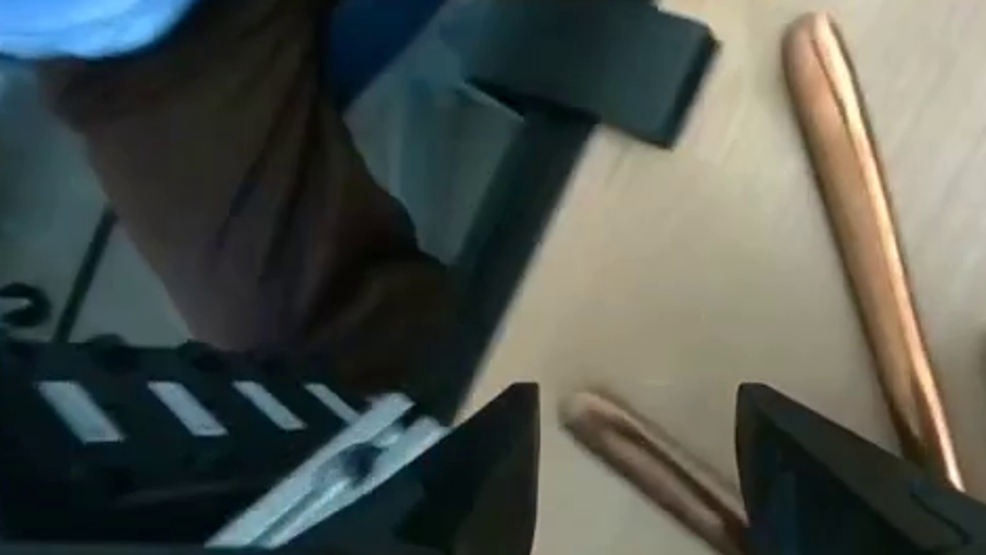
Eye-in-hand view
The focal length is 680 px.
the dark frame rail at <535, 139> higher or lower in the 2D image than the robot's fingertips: higher
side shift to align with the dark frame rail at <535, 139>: 21 mm to the left
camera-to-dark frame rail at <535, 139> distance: 158 mm
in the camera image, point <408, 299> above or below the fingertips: above
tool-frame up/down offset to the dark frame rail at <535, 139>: 33 mm up
